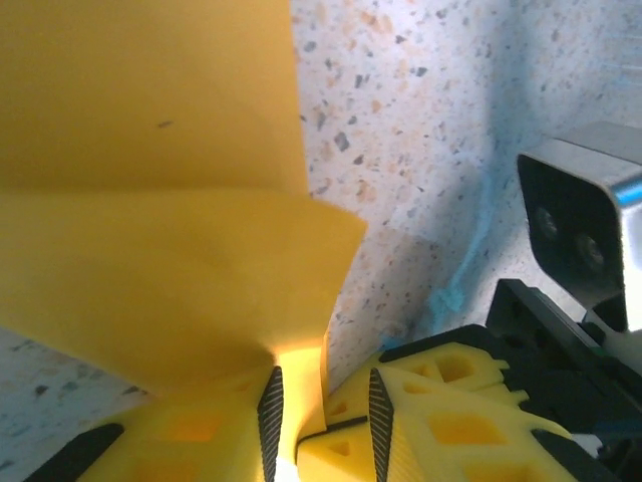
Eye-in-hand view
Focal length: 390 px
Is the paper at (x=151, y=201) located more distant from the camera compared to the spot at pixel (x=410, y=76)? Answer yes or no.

No

